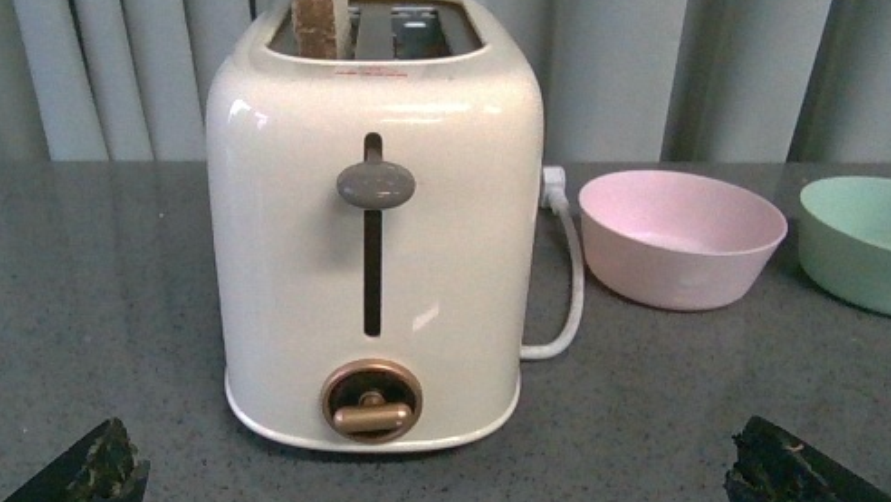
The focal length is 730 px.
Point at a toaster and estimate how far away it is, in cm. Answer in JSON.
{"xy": [377, 174], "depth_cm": 21.5}
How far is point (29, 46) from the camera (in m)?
0.574
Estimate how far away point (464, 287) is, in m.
0.256
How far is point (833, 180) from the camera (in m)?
0.462
